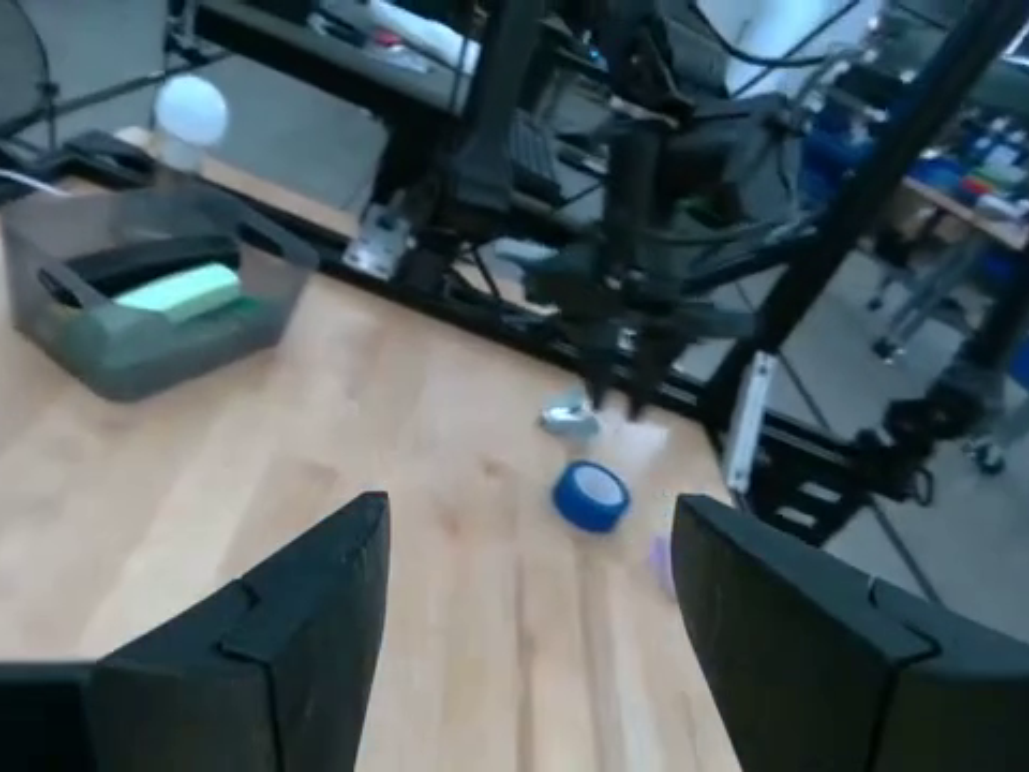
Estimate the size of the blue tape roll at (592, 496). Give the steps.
True span ≈ 5.7 cm
Opposite edges: (560, 476), (620, 517)
Apparent span = √((620 - 560)² + (517 - 476)²) = 73 px
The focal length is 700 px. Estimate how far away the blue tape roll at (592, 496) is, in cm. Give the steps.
Distance from the camera = focal length · true span / apparent span = 700 · 5.7 / 73 = 54.7 cm
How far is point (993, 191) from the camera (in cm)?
424.2
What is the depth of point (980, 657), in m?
0.06
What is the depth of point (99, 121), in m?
2.74
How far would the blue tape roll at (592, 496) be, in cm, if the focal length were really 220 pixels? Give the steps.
Distance from the camera = focal length · true span / apparent span = 220 · 5.7 / 73 = 17.2 cm
